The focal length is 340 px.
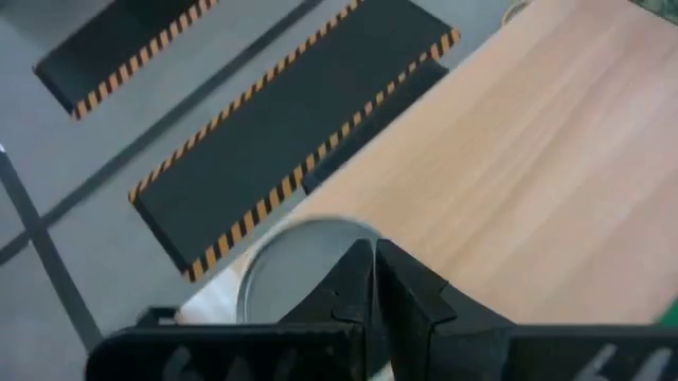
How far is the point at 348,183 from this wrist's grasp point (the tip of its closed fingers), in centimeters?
13.2

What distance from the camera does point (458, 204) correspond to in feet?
0.734

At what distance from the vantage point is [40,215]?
1.440m

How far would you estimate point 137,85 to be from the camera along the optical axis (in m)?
1.580

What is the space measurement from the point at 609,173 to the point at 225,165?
1.317 metres

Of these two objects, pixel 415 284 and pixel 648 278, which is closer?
pixel 415 284

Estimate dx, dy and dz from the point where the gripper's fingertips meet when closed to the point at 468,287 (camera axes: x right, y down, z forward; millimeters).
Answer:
(67, 37, 97)

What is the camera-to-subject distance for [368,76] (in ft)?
4.570

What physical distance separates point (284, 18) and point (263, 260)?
1602 millimetres

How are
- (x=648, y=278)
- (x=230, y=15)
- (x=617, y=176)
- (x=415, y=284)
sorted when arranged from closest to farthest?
(x=415, y=284), (x=648, y=278), (x=617, y=176), (x=230, y=15)

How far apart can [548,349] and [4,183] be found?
213.4 cm

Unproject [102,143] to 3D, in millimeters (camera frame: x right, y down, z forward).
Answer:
(-1063, -224, 1506)

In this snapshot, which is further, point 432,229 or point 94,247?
point 94,247

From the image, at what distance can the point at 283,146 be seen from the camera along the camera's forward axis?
4.430 ft

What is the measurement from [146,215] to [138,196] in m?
0.098

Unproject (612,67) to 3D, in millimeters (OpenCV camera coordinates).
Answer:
(190, -89, 239)

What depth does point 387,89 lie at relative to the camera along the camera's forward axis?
1.357 meters

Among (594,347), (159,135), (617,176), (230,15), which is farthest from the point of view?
(230,15)

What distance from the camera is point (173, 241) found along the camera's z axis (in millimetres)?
1295

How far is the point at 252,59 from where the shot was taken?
1.525 metres

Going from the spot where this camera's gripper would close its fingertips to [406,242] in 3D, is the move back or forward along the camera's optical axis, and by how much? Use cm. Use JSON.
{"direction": "forward", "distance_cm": 11.1}

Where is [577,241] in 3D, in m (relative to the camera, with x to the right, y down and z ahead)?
(0.143, 0.029, 0.206)

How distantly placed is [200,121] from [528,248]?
4.882 ft

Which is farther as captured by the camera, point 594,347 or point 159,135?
point 159,135

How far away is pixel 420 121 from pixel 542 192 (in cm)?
9.3

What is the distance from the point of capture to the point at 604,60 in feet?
0.790

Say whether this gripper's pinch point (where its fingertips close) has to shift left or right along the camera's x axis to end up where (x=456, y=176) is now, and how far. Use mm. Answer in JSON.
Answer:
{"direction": "right", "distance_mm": 66}
